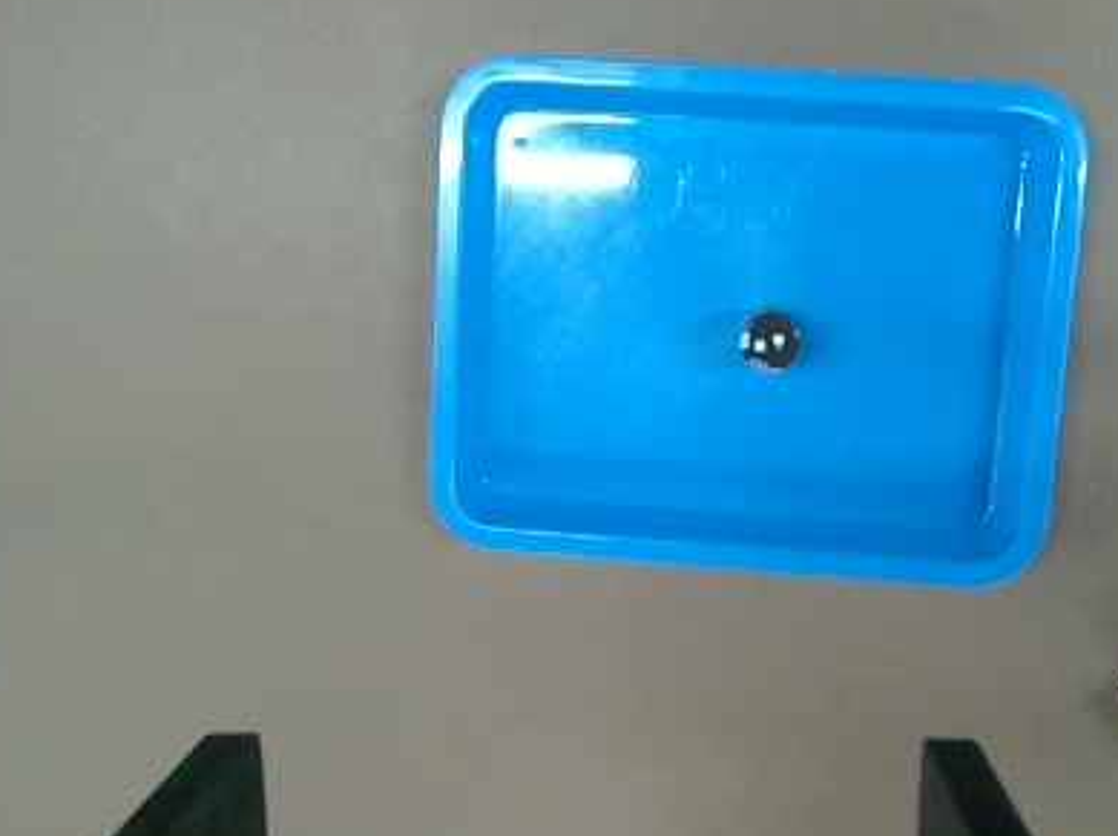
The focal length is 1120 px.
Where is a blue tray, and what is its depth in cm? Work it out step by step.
Pixel: (636, 208)
Opposite edges: (438, 293), (1066, 340)
Span in the image = sqrt((1066 - 438)**2 + (340 - 293)**2) = 630 px
Actual span ~ 33.4 cm
Depth = focal length * actual span / span in the image = 1120 * 33.4 / 630 = 59.4 cm
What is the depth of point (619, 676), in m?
0.652
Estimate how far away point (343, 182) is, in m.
0.620
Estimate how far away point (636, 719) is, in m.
0.655
